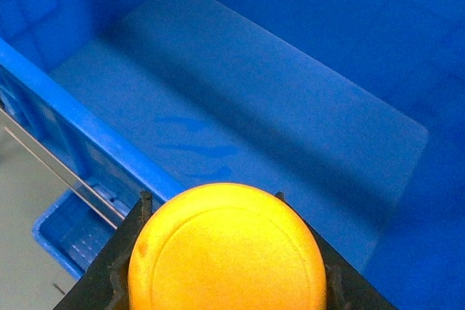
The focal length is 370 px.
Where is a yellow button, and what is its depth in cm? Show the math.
Position in the image: (225, 264)
Endpoints: (131, 260), (321, 260)
Span in the image = 321 - 131 = 190 px
Real span: about 3.5 cm
Depth = focal length * real span / span in the image = 370 * 3.5 / 190 = 6.8 cm
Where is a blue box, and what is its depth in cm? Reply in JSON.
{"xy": [181, 44], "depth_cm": 48.2}
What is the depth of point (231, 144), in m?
0.422
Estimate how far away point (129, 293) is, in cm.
6.5
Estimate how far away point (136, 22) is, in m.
0.496
